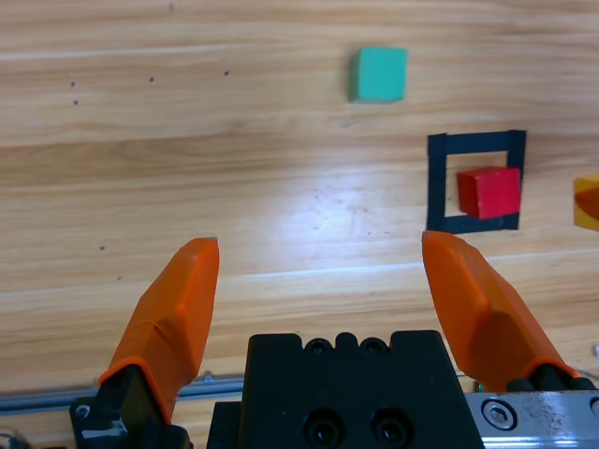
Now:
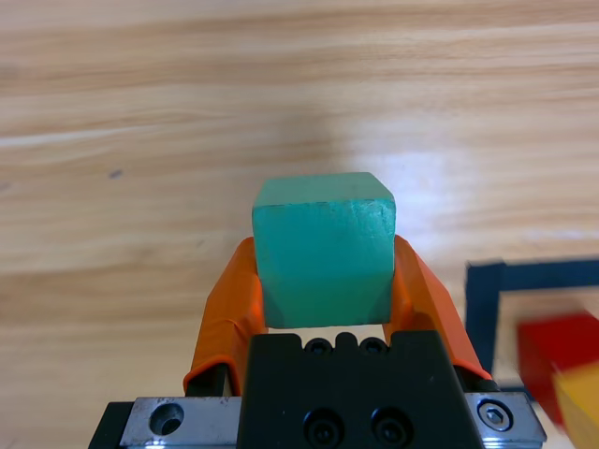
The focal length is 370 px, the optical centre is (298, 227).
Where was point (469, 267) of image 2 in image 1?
[428, 136]
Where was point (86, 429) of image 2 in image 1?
hidden
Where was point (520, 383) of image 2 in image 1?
[461, 216]
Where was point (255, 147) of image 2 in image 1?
[311, 60]
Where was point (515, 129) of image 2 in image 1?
[449, 56]
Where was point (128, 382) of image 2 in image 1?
[214, 221]
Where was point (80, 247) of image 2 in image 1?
[196, 121]
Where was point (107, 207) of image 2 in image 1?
[217, 94]
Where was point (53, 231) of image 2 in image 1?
[180, 109]
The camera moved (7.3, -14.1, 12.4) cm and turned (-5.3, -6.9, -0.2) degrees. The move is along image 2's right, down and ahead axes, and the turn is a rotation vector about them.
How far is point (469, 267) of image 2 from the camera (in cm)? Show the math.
Same point in image 1: (428, 136)
Lens distortion: small
Without the rotation = (428, 136) rotated by (5.3, 6.9, 0.2) degrees = (486, 93)
Parallax in y = 93 − 267 = -174 px
Pixels from centre = 93 − 227 = -134 px
Depth = (focal length × move down − pixels from centre × move ahead) ÷ parallax = (370 × (-14.1) − (-134) × 12.4) ÷ (-174) = (-5217 − (-1661.6)) ÷ (-174) = -3555.4 ÷ (-174) = 20.4 cm
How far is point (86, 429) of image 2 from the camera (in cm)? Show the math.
Same point in image 1: hidden, so can't triangulate
Estimated depth ≈ 25.4 cm
